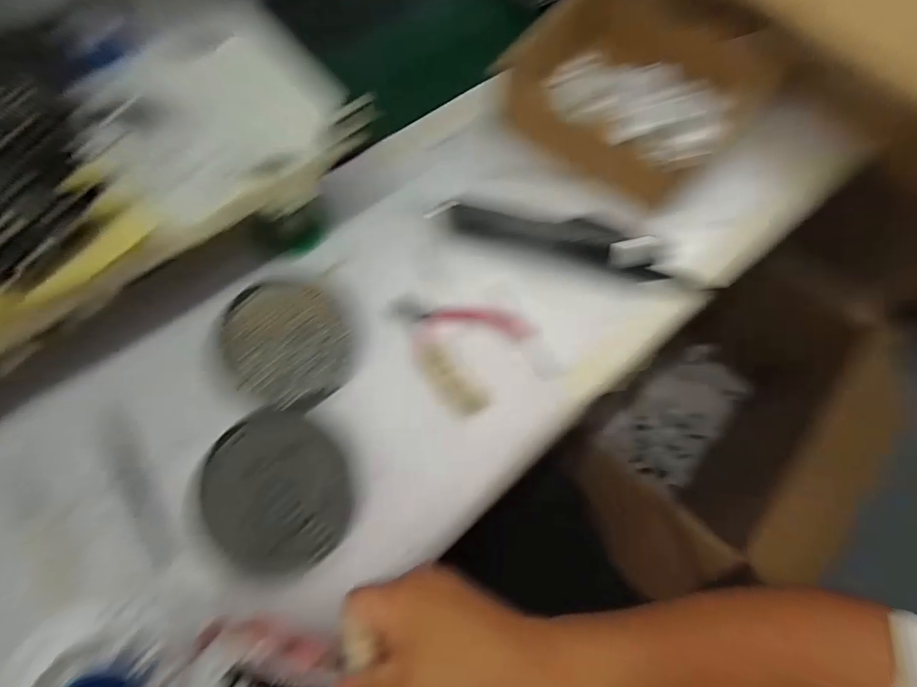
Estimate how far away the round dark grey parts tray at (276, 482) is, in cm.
30.5
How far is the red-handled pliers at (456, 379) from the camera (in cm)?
36.1
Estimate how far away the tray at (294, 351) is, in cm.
34.6
